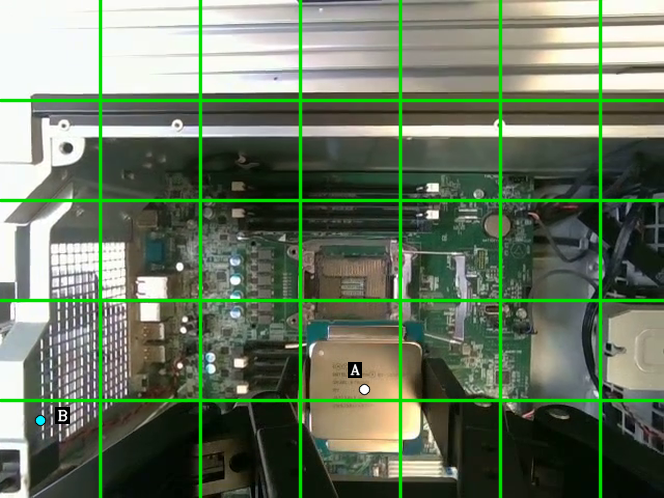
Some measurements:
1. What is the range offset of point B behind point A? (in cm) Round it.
5 cm
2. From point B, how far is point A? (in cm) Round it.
16 cm
